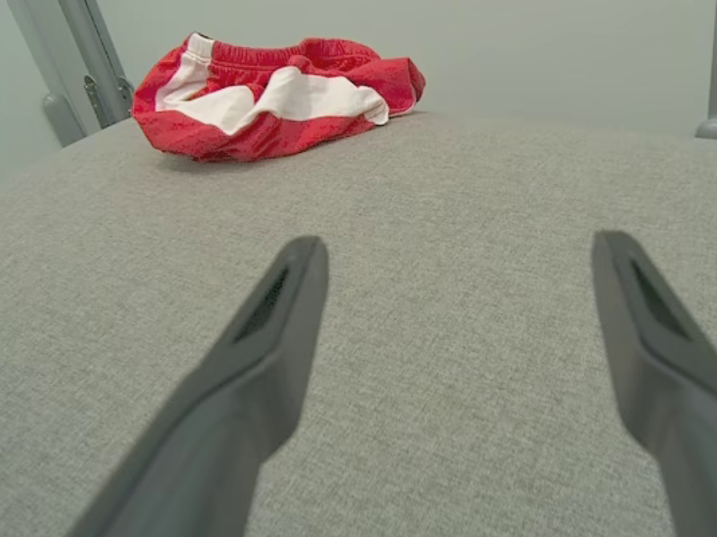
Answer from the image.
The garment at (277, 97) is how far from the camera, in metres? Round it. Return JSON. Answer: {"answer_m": 0.45}
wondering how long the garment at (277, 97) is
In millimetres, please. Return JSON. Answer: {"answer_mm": 206}
